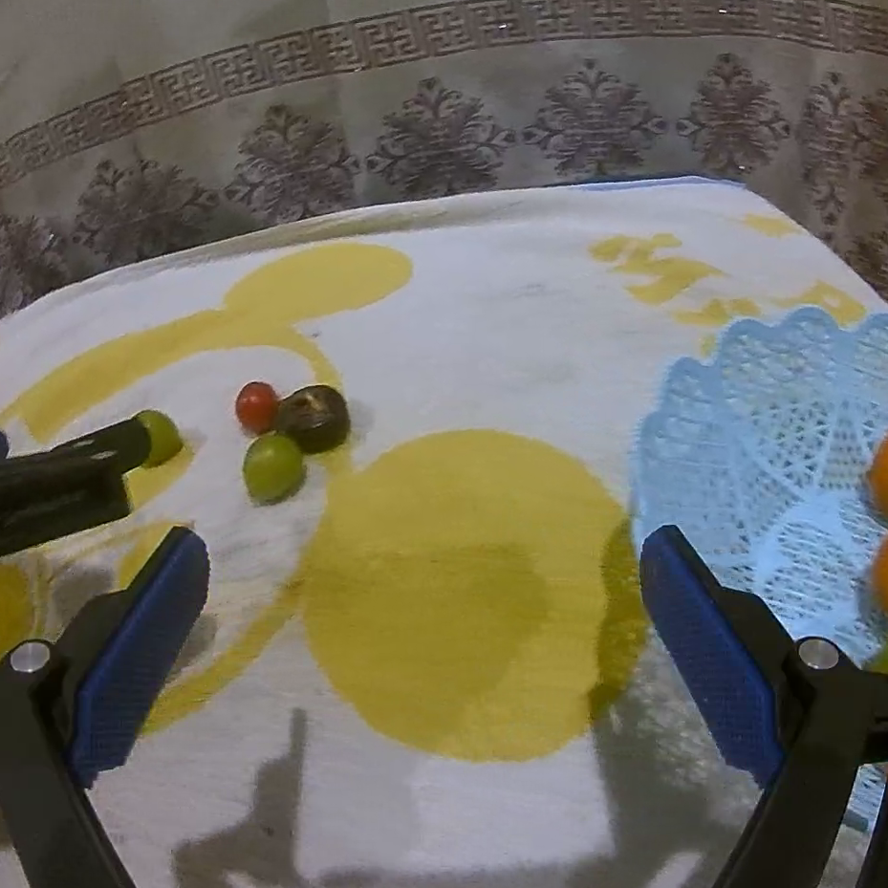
The small red tomato located at (258, 401) stays put while the light blue lattice basket located at (757, 444) is moved to it. Is that move closer to the camera or farther from the camera?
farther
Is the green fruit located at (273, 463) thinner than 0.06 metres in width? (Y/N)
Y
If the green fruit located at (273, 463) stays put, which way does the light blue lattice basket located at (757, 444) go to reach it, right or left?
left
What 3D move in camera directions (left/right, up/down, forward/back) takes the small red tomato located at (258, 401) to the position of the green fruit located at (273, 463)?
right 0.019 metres; down 0.026 metres; back 0.044 metres
